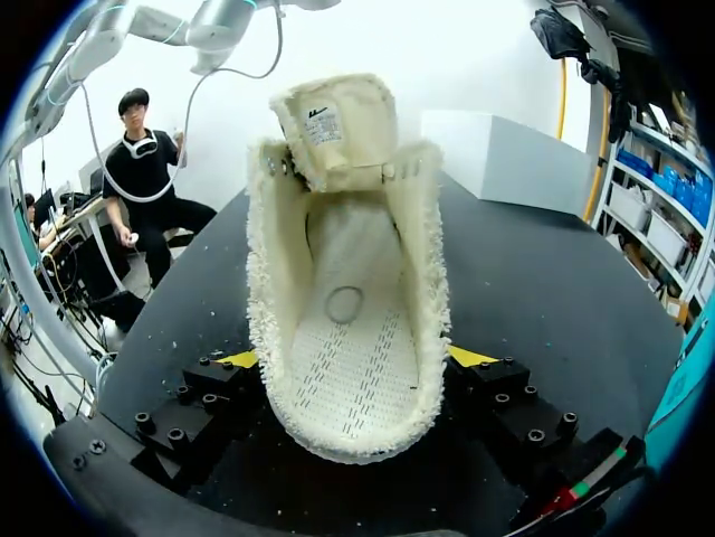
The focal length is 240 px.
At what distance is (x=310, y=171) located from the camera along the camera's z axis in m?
0.14

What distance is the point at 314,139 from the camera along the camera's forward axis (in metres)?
0.15

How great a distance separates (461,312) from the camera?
0.15 meters

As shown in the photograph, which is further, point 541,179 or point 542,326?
point 541,179

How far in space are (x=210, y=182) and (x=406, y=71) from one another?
1.53m

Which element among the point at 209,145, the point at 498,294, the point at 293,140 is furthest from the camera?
the point at 209,145

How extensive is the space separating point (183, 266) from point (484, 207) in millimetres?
389

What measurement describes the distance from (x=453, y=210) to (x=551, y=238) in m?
0.15

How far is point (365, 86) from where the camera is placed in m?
0.12

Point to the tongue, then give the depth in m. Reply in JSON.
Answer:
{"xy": [336, 124], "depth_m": 0.147}

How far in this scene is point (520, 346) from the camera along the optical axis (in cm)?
12.0

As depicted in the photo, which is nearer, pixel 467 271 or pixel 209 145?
pixel 467 271

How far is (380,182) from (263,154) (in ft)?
0.35

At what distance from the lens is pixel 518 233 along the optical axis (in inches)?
9.74

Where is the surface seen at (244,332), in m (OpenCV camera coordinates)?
(-0.071, 0.042, 0.131)

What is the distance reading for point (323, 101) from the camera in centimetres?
13.2

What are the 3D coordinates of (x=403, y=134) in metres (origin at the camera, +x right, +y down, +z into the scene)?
(0.297, -0.829, 1.321)

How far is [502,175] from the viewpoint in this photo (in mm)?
308
